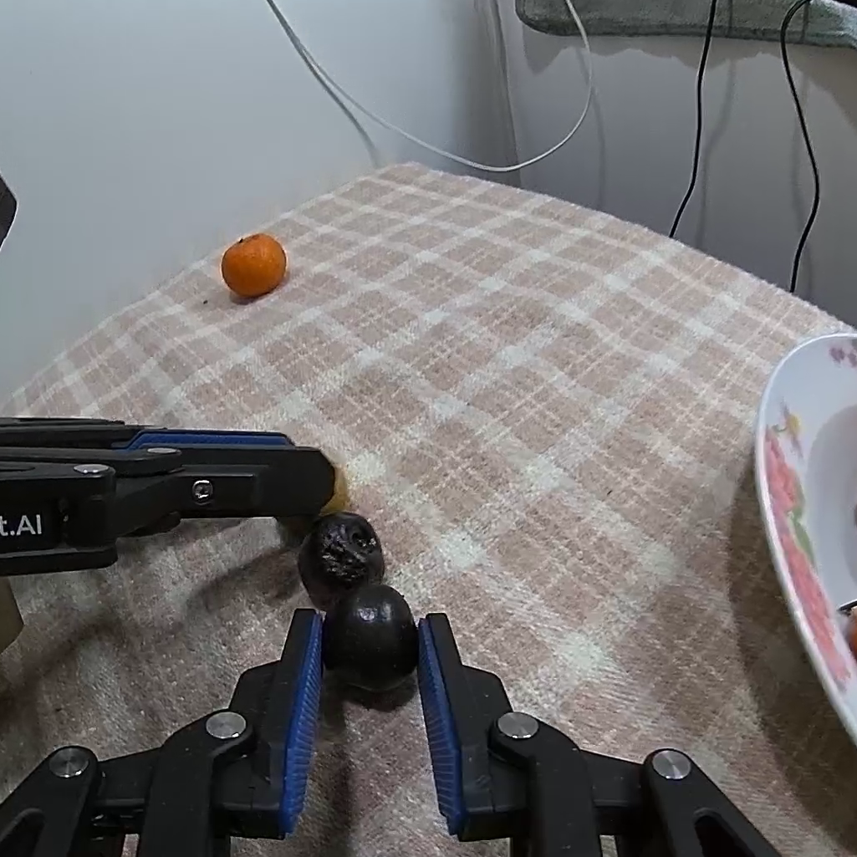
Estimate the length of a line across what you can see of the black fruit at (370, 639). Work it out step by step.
Real size ≈ 2.6 cm
Opposite edges: (370, 584), (370, 690)
Apparent size = 690 − 584 = 106 px
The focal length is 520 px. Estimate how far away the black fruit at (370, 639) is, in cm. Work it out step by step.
Distance = focal length × real size ÷ apparent size = 520 × 2.6 ÷ 106 = 12.8 cm
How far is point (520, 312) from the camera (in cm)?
21.4
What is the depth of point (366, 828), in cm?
10.7
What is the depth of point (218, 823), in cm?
6.0
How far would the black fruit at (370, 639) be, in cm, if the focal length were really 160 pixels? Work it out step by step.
Distance = focal length × real size ÷ apparent size = 160 × 2.6 ÷ 106 = 3.9 cm
